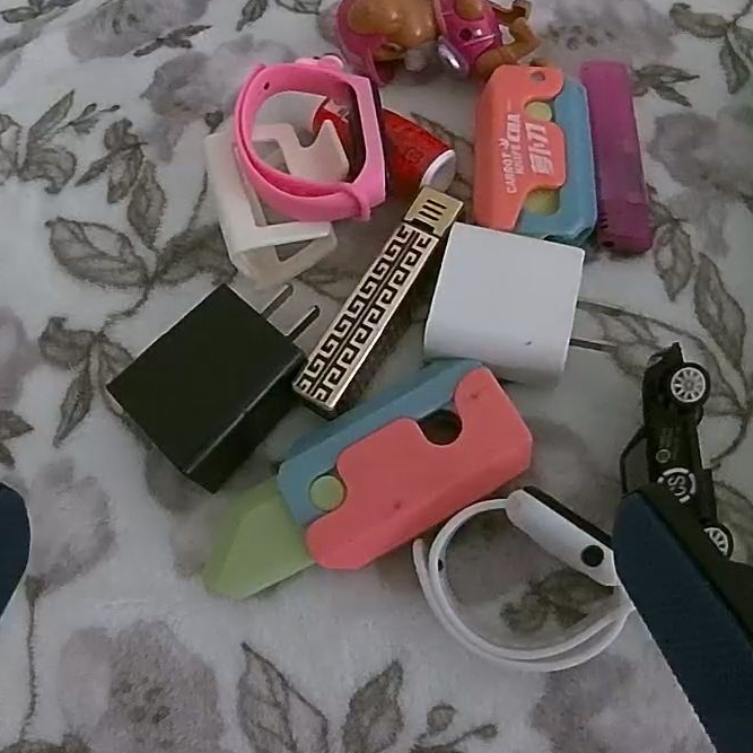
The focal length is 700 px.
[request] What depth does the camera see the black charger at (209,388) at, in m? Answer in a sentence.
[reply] The depth is 0.202 metres.
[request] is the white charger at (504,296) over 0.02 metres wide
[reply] Yep
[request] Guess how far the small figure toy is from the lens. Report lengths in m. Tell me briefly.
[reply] 0.241 metres.
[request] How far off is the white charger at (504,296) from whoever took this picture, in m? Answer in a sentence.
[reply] It's roughly 0.195 metres from the lens.
